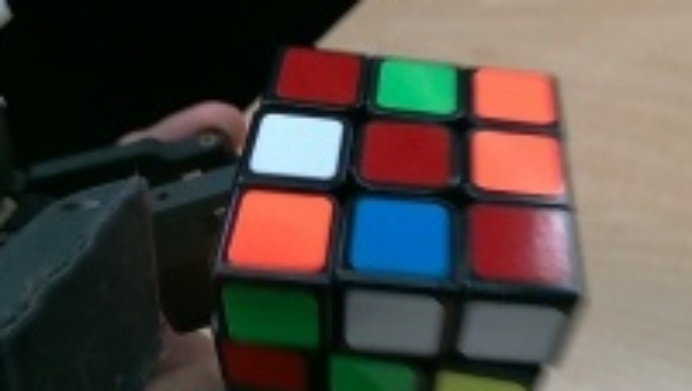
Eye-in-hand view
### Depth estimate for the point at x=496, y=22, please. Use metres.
0.46 metres

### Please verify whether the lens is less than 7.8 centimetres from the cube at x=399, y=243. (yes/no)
no

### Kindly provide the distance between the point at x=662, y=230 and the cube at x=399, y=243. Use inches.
8 inches

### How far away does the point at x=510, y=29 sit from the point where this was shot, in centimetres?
45 centimetres

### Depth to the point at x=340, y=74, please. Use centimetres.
14 centimetres

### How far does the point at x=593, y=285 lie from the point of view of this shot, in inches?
11 inches

